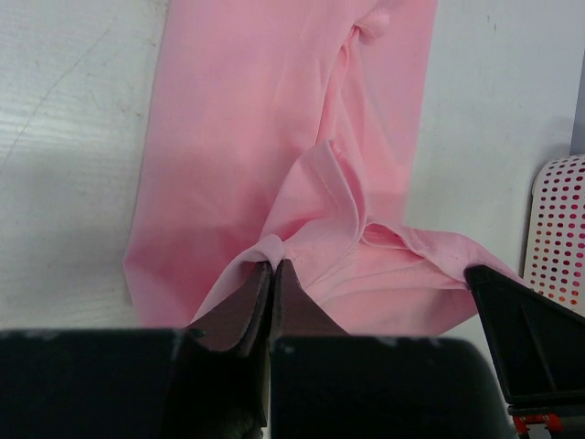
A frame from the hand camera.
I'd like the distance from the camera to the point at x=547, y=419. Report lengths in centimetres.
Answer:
The camera is 17.9 cm from the point at x=547, y=419.
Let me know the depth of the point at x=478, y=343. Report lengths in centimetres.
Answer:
Roughly 44.6 cm from the viewpoint.
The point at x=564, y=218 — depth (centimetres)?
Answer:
43.8 cm.
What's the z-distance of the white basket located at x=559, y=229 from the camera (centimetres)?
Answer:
That's 44.1 cm.
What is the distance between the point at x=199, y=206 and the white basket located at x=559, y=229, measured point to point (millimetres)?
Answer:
Somewhere around 449 mm.
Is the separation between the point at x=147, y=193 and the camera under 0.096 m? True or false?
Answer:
false
